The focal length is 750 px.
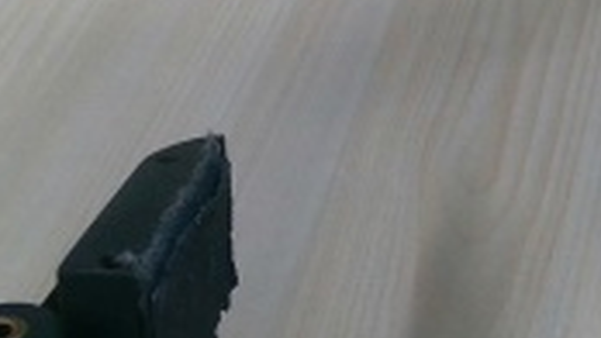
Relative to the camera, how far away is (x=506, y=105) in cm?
19.4

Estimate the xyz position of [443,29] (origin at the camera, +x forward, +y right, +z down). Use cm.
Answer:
(21.0, 4.1, -4.0)

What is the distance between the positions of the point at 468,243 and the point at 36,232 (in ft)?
0.33

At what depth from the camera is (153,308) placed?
73 mm

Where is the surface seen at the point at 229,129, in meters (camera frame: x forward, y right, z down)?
(0.194, -0.018, -0.010)

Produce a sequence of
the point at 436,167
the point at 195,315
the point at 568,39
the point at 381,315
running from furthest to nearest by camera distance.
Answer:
the point at 568,39
the point at 436,167
the point at 381,315
the point at 195,315

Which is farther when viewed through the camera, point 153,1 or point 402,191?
point 153,1

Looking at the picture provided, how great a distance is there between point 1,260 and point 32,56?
0.203 ft

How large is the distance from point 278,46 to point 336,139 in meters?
0.04

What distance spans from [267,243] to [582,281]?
0.237 ft

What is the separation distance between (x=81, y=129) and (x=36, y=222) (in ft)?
0.09

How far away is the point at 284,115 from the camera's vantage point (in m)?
0.20

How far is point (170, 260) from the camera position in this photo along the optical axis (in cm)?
7.7

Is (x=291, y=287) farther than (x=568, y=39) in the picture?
No

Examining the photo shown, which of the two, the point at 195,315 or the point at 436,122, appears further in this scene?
the point at 436,122

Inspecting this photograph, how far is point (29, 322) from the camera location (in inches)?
2.82

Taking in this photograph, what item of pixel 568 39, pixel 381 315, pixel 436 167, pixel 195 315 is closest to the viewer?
pixel 195 315

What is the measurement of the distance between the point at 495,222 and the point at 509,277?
0.01m

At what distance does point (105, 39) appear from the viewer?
0.700 feet

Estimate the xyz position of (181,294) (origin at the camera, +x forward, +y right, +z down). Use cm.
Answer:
(8.0, -1.2, 1.3)

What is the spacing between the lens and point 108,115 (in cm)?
19.8

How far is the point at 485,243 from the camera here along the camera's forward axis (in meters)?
0.17

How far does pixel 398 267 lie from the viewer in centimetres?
17.0
